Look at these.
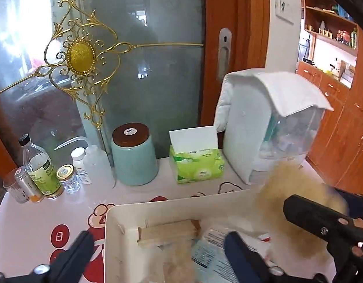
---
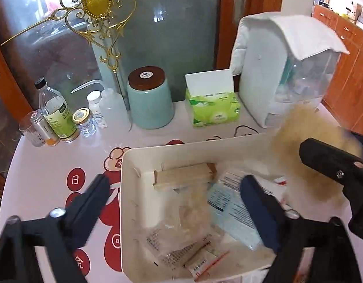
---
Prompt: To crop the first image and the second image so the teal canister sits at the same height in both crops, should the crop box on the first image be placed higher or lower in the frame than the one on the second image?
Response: lower

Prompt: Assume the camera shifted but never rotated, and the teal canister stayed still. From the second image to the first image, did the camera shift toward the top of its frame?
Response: yes

